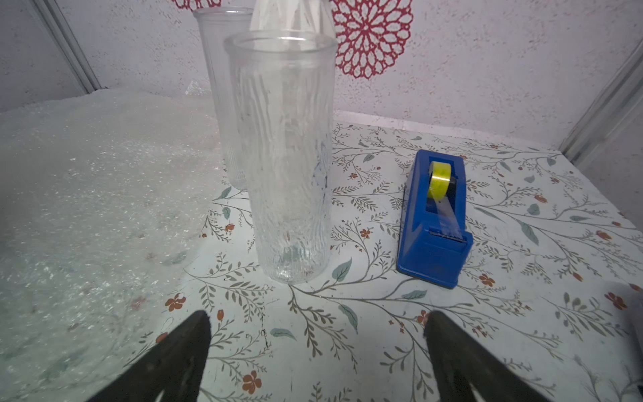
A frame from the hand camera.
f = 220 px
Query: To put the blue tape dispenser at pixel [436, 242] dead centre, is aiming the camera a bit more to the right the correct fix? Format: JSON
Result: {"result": "yes"}
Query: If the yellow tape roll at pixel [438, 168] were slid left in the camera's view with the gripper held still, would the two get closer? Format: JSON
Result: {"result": "yes"}
